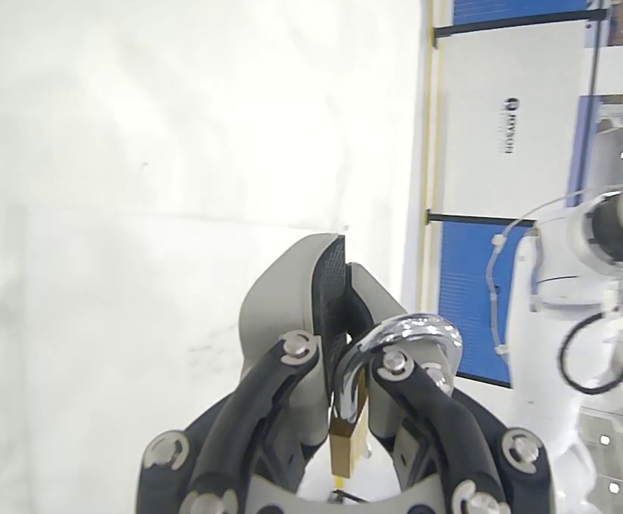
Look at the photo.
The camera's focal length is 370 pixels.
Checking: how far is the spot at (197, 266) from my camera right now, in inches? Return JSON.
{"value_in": 9.6}

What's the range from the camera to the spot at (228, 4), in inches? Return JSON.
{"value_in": 9.4}

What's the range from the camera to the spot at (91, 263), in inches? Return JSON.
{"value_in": 7.5}

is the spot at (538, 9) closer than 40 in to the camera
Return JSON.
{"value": false}

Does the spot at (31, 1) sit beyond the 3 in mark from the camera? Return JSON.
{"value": true}

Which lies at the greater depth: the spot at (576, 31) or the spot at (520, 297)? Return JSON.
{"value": "spot at (576, 31)"}

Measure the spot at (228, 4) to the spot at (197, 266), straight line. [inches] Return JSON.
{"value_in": 6.6}

